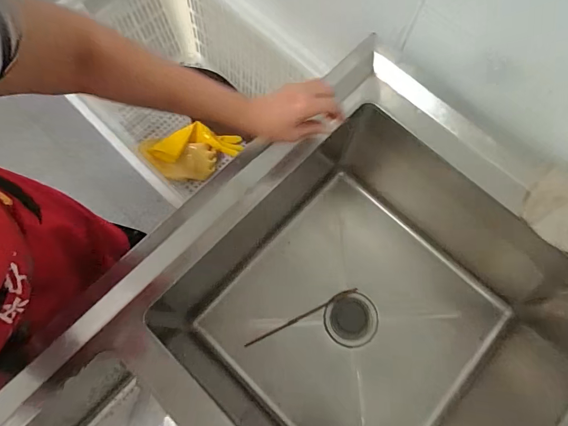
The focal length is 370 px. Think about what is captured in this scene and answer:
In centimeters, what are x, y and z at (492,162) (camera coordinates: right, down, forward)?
(33.8, -8.2, 59.1)

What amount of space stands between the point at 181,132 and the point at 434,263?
789 mm

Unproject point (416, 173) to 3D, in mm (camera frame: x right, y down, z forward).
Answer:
(250, -74, 690)

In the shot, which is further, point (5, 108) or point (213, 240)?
point (5, 108)

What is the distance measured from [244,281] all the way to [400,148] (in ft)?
1.398

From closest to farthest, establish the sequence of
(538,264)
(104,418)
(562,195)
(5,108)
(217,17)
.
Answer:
1. (562,195)
2. (538,264)
3. (104,418)
4. (217,17)
5. (5,108)

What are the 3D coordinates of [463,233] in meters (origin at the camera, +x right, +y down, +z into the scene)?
(0.362, 0.042, 0.737)

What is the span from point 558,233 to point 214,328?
2.080 feet

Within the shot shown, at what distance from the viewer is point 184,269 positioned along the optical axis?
1.774 ft

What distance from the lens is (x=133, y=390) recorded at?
0.741 meters

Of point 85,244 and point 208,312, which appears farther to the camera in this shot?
point 208,312

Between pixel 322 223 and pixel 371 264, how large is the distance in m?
0.146

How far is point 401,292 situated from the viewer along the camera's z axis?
0.825 metres

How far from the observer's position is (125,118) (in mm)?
1174

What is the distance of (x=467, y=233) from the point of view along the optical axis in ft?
2.389

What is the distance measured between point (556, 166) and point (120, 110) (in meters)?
1.150

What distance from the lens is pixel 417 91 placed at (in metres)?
0.623

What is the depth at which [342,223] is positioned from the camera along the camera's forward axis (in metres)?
0.843

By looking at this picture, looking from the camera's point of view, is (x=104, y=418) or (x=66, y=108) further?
(x=66, y=108)

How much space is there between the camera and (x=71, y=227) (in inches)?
25.11

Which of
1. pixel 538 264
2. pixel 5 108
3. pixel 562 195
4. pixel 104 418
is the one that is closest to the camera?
pixel 562 195

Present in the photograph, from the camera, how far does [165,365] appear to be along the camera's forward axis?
19.58 inches

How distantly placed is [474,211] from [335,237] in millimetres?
291
